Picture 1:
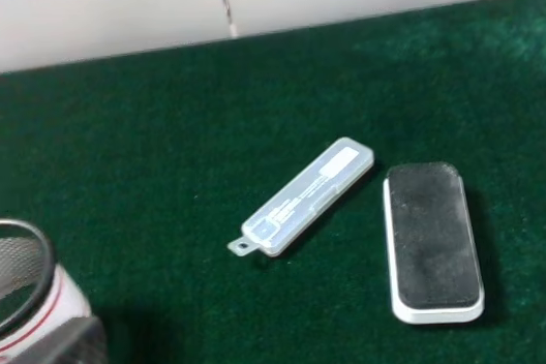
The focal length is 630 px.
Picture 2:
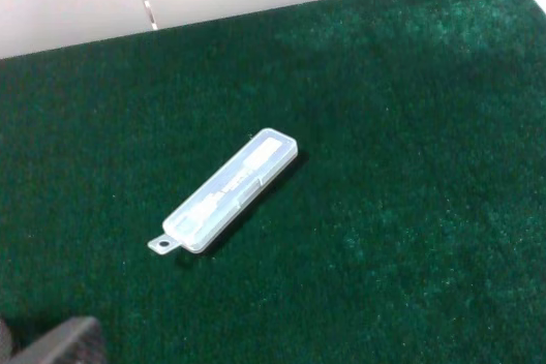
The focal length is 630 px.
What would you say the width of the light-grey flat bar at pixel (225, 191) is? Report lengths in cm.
About 3.9 cm.

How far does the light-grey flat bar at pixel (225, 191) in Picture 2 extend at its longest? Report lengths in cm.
About 13.9 cm.

